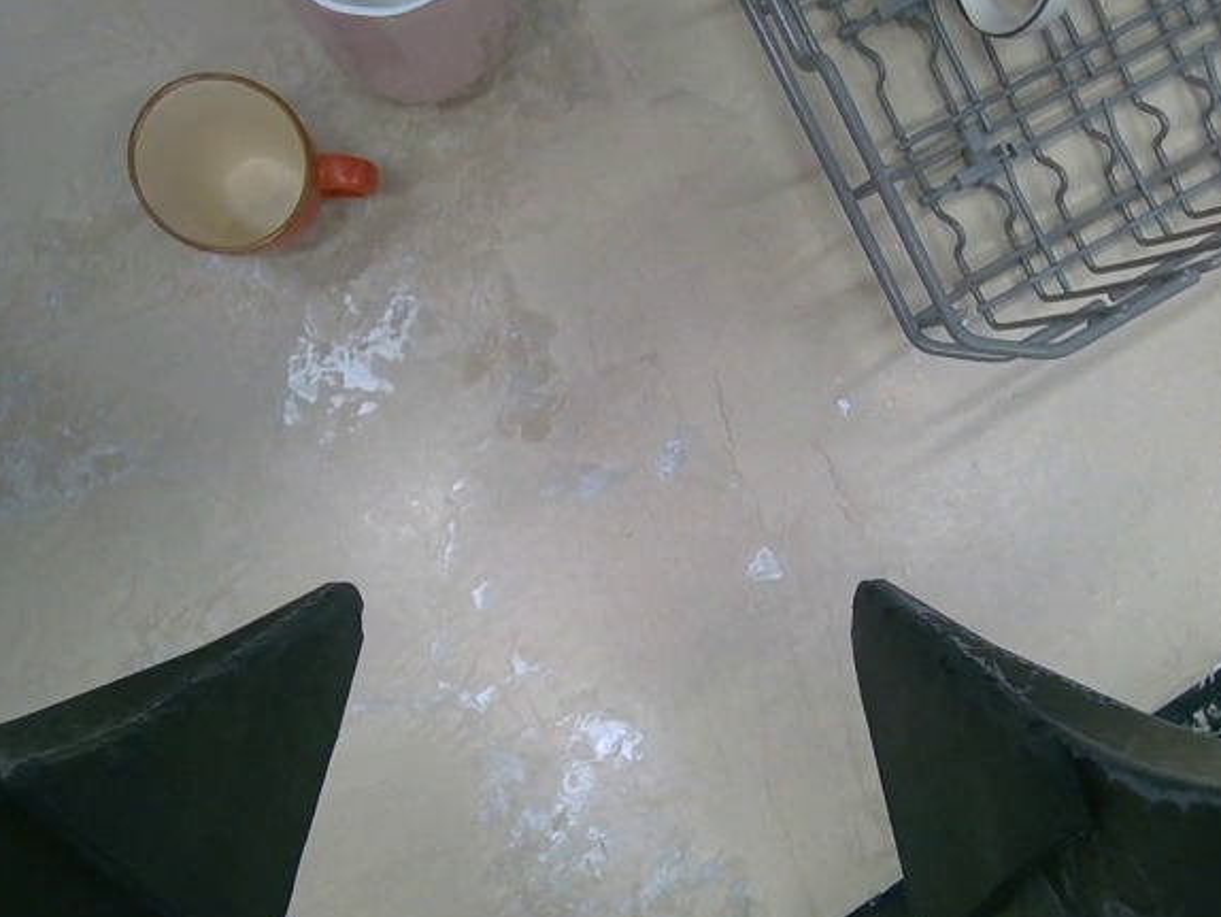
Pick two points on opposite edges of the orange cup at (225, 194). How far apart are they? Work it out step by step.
True size ≈ 6.3 cm
Opposite edges: (190, 244), (288, 107)
Size in pixels = √((288 - 190)² + (244 - 107)²) = 168 px
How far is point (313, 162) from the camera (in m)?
0.308
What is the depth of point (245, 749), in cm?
10.5
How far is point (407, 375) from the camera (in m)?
0.370
